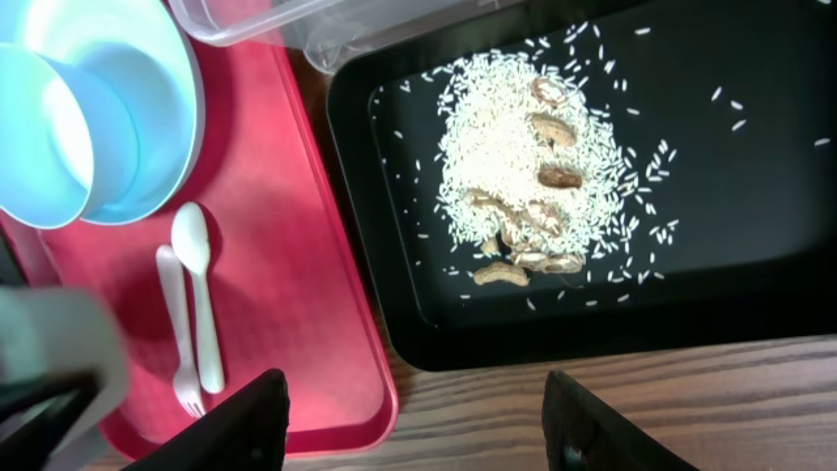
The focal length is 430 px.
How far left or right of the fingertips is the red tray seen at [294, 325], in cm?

9.1 to the left

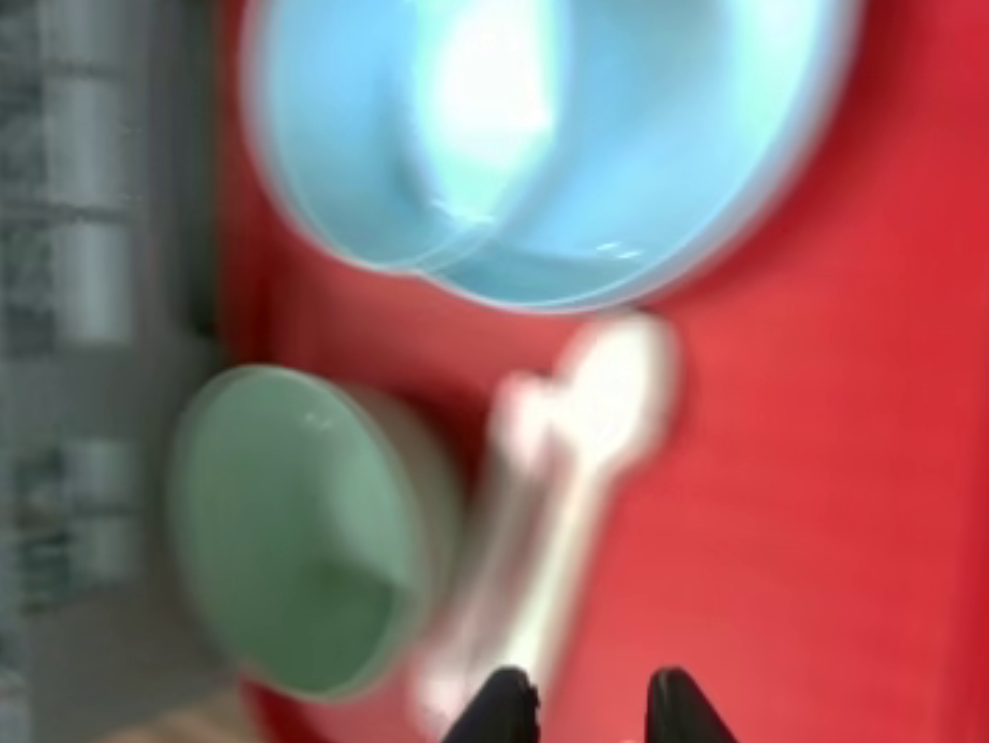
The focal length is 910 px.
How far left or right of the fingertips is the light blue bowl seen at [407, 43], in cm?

6.5 to the left

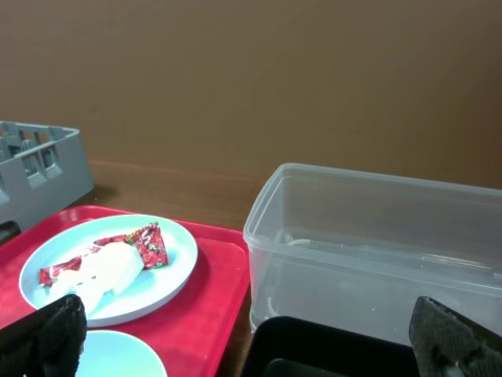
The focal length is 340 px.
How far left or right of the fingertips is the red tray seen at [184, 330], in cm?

6.0 to the left

